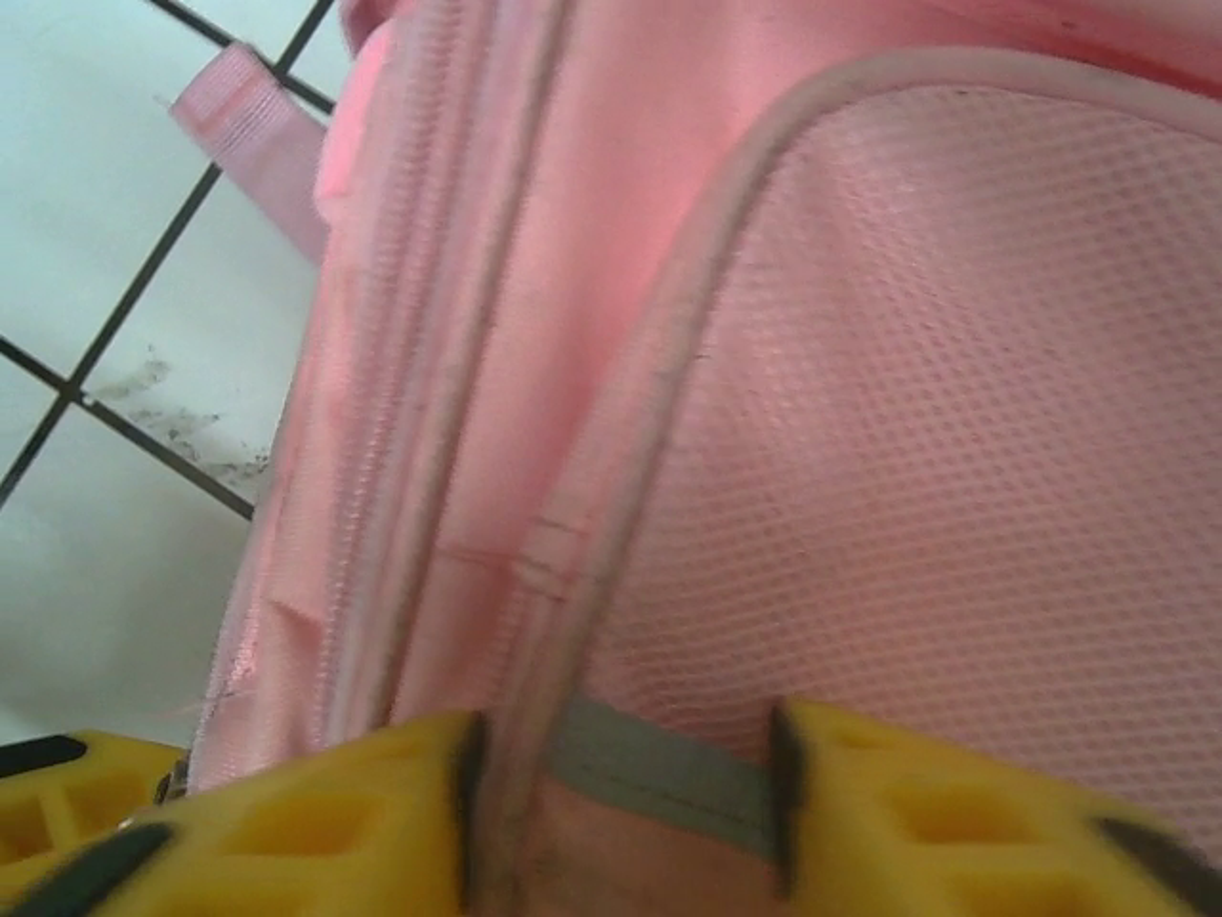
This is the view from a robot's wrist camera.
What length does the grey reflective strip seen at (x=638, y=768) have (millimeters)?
~26 mm
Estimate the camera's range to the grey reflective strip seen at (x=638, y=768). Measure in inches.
~3.4 in
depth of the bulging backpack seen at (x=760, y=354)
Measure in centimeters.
~9.3 cm
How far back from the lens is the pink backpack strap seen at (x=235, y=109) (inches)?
~7.8 in
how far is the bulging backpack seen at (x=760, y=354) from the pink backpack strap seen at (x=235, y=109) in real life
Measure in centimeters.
~17.8 cm
